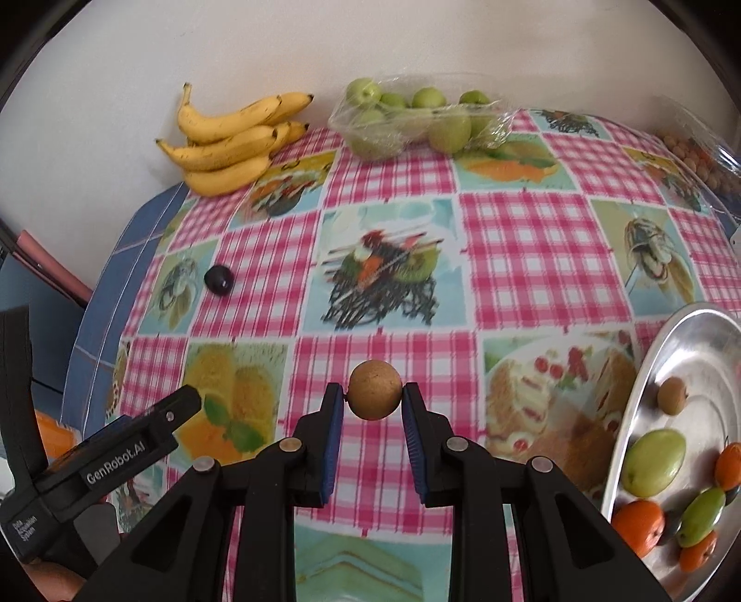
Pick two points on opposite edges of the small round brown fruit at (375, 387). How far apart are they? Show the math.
Actual size ~ 2.6 cm
Edges: (369, 420), (380, 361)
Size in the image = sqrt((380 - 369)**2 + (420 - 361)**2) = 60 px
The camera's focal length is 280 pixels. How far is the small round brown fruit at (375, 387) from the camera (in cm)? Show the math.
Distance from the camera = focal length * actual size / size in the image = 280 * 2.6 / 60 = 12.1 cm
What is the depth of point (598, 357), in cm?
13.6
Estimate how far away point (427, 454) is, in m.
0.075
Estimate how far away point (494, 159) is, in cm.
22.9
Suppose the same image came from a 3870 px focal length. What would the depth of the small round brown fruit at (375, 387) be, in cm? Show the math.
Distance from the camera = focal length * actual size / size in the image = 3870 * 2.6 / 60 = 167.7 cm
